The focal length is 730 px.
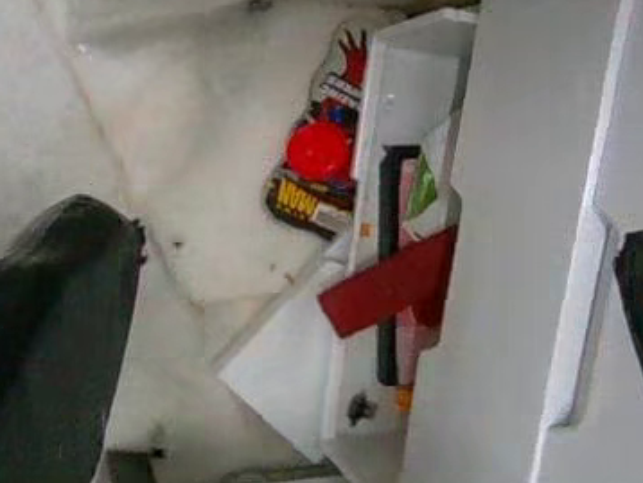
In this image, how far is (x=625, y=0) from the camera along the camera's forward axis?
323 mm

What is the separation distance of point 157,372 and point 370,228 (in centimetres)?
23.7

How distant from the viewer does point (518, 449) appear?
0.376 metres

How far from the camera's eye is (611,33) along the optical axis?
329 mm

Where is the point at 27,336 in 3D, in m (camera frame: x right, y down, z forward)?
(-0.027, 0.009, 0.068)

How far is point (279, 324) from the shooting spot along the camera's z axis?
650 millimetres

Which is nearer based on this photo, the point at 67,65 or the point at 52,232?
the point at 52,232

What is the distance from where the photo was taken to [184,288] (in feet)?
2.156

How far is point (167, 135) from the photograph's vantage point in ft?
2.057

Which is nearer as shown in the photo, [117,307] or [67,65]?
[117,307]

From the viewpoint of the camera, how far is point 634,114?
1.042ft

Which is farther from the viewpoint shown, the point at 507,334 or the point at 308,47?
the point at 308,47

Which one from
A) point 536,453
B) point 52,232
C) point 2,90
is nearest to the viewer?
point 52,232

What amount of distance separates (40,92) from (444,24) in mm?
330

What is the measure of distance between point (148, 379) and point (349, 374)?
0.180 m

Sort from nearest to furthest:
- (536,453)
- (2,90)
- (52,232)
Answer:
(52,232) < (536,453) < (2,90)

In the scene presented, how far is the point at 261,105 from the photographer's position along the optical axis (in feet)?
2.119

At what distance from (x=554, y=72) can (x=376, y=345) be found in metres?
0.292

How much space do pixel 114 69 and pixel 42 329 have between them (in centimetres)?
57.1

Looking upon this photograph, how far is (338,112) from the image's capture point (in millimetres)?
614

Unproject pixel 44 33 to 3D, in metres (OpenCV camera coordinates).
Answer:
(-0.223, -0.166, 0.576)

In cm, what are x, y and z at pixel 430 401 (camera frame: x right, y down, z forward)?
(6.8, 10.1, 46.9)

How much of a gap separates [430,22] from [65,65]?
30.2 centimetres
